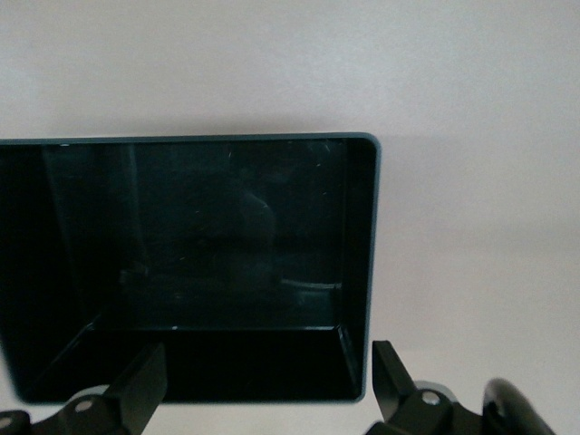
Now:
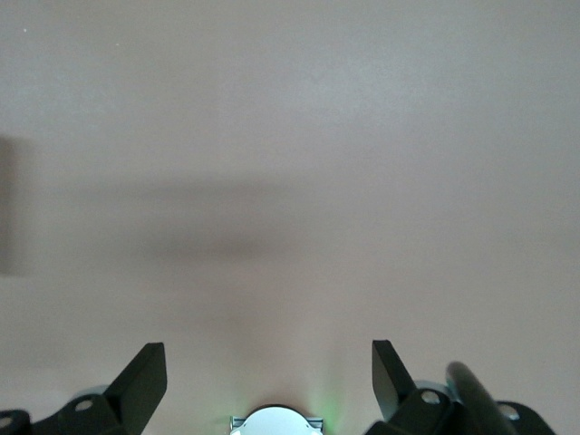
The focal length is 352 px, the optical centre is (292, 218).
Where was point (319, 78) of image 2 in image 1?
[206, 86]
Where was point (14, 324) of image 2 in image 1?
out of view
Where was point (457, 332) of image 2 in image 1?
out of view
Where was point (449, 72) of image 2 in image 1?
[421, 79]
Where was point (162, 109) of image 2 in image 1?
out of view
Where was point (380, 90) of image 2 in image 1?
[306, 107]
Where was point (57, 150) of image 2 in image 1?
out of view
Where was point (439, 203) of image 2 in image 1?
[400, 278]
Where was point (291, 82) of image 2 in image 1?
[160, 93]
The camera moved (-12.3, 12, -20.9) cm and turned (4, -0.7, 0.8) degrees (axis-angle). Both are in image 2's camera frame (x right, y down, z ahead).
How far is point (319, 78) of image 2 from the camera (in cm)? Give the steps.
Match in image 1: (206, 86)
Lens distortion: small
Corrected for the turn = (206, 86) rotated by (-4, 0.7, -0.8) degrees = (211, 115)
Parallax in x = 211 - 319 = -108 px
Pixels from centre = 211 - 292 = -81 px
Depth = (focal length * move right - pixels from centre * move ahead) / parallax = (352 * (-12.3) - (-81) * (-20.9)) / (-108) = (-4329.6 - 1692.9) / (-108) = -6022.5 / (-108) = 55.8 cm
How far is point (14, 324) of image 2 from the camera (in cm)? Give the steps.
Match in image 1: out of view, so can't triangulate
Depth by eye ≈ 66.9 cm
